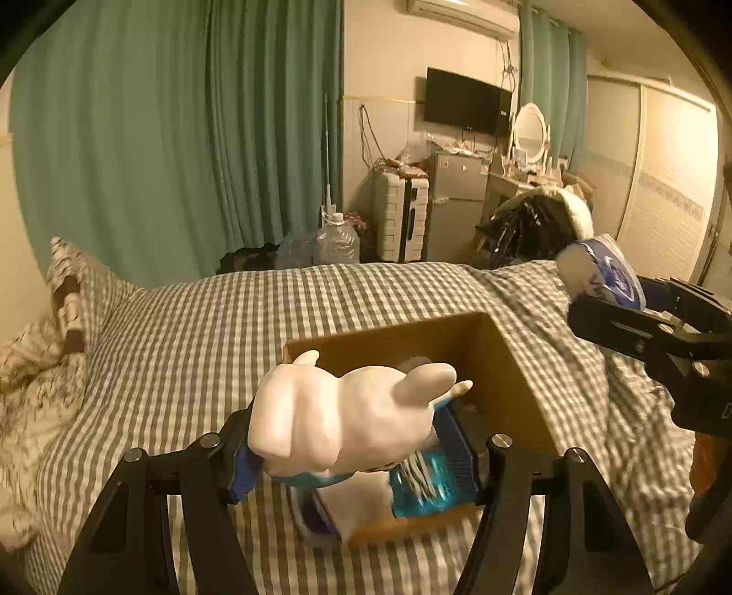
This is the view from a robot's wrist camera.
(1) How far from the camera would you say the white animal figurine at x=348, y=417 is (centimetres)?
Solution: 8.0 cm.
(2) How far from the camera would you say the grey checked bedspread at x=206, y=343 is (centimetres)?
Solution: 38.7 cm.
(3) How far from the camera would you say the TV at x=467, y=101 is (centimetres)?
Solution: 147.4 cm.
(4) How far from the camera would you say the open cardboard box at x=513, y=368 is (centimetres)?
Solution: 23.7 cm.
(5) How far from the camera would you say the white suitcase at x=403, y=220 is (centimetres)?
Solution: 163.5 cm.
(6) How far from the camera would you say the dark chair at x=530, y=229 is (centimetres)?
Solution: 105.7 cm.
